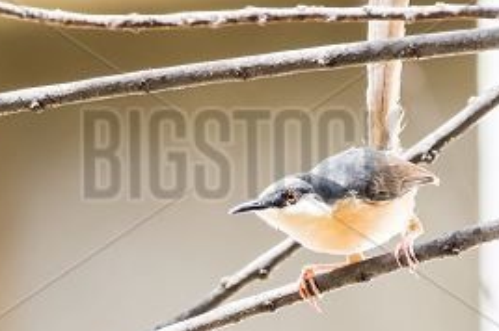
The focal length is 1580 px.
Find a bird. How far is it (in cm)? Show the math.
Location: (345, 209)
Edges: (229, 212), (438, 183)
Span in pixels = √((438 − 229)² + (212 − 183)²) = 211 px
True span ≈ 7.1 cm
Depth = focal length × true span ÷ span in pixels = 1580 × 7.1 ÷ 211 = 53.2 cm
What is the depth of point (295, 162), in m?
0.572
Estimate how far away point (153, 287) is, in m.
0.645
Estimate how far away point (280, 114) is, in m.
0.582
